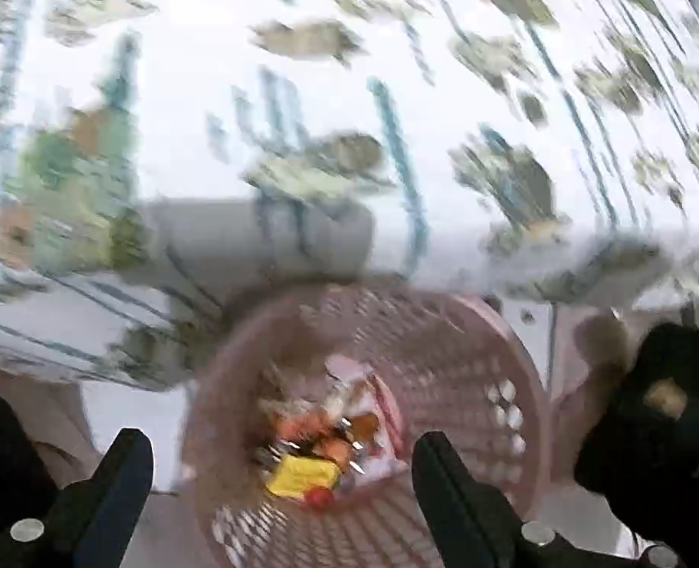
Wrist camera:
- Is it more than 7.9 cm from the camera to pixel 300,31? Reply YES or NO.
- YES
- Q: distance between pixel 300,31 and pixel 632,165? Measure in cm.
- 18.2 cm
- In terms of depth, which comes first from the camera: pixel 563,108 or pixel 172,31?
- pixel 172,31
- Give me the depth of pixel 589,486. Measure in cm.
- 42.7 cm
- Report the depth value at pixel 632,165. Measure in cm.
- 21.6 cm
- Pixel 667,269 to pixel 172,31, how far? Measure in cm.
- 31.2 cm
- pixel 667,269 further than 13 cm from cam
Reply YES or NO.
- YES
